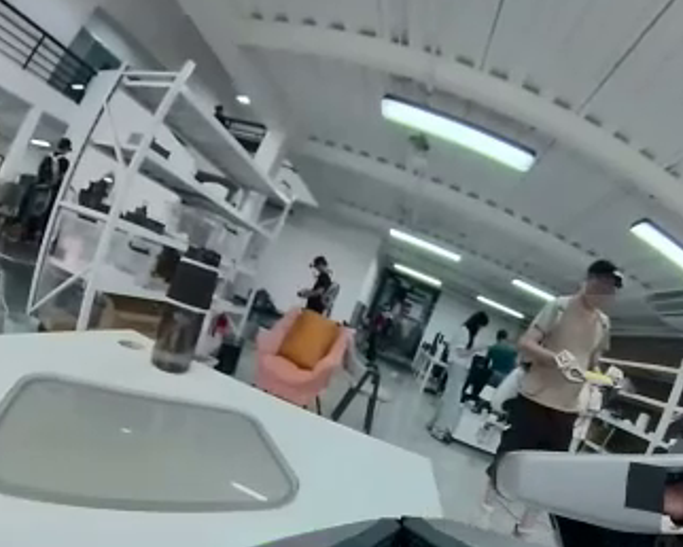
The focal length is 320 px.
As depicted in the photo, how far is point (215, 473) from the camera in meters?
0.33

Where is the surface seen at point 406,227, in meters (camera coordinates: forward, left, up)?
(5.380, -1.056, 0.782)

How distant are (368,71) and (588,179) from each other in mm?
2111

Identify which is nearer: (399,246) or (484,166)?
(484,166)

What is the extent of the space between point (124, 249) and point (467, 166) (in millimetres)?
3160

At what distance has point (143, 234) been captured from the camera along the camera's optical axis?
189.0 centimetres

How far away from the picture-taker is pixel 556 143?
2.28 metres

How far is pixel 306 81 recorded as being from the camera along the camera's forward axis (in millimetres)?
3154

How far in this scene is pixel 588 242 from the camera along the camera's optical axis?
10.682 feet

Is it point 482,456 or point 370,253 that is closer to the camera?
point 482,456

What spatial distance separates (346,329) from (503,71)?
7.592 feet

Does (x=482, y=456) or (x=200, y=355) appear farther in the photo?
(x=482, y=456)

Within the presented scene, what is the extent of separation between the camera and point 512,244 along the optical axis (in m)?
4.35

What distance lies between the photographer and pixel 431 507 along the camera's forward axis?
1.297 feet

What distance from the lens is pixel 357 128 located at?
3.64 m

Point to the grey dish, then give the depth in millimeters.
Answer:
[134, 446], 325 millimeters

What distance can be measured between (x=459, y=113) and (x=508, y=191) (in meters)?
1.19

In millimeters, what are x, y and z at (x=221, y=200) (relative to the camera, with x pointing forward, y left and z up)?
(2574, 937, 590)
